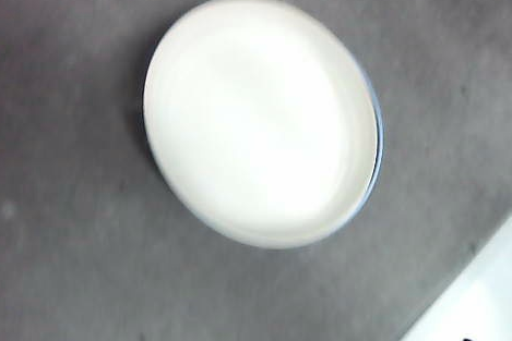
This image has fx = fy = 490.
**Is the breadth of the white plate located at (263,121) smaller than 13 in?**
Yes

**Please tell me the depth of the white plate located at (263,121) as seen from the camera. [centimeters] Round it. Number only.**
42

